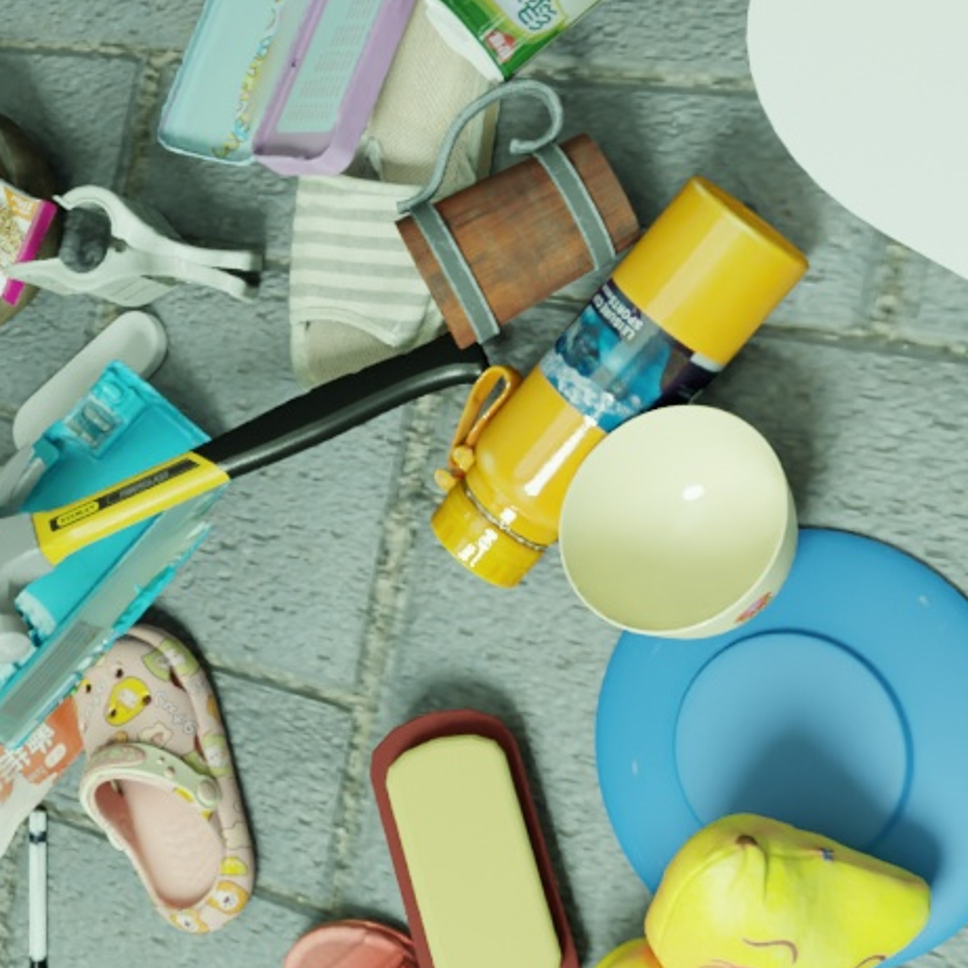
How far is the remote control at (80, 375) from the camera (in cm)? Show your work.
Edges: (14, 448), (160, 322)
Actual size across the view ≈ 12.7 cm
Size in the image = √((160 - 14)² + (448 - 322)²) = 193 px
Focal length ≈ 1930 px
Depth = focal length · actual size / size in the image = 1930 · 12.7 / 193 = 127.0 cm
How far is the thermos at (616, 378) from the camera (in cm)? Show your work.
Edges: (758, 215), (440, 543)
Actual size across the view ≈ 24.2 cm
Size in the image = √((758 - 440)² + (543 - 215)²) = 457 px
Depth = focal length · actual size / size in the image = 1930 · 24.2 / 457 = 102.2 cm
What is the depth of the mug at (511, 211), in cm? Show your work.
Edges: (412, 261), (602, 152)
Actual size across the view ≈ 11.8 cm
Size in the image = √((602 - 412)² + (261 - 152)²) = 219 px
Depth = focal length · actual size / size in the image = 1930 · 11.8 / 219 = 104.0 cm
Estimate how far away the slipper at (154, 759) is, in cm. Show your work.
Edges: (129, 629), (205, 933)
Actual size across the view ≈ 19.1 cm
Size in the image = √((205 - 129)² + (933 - 629)²) = 313 px
Depth = focal length · actual size / size in the image = 1930 · 19.1 / 313 = 117.8 cm
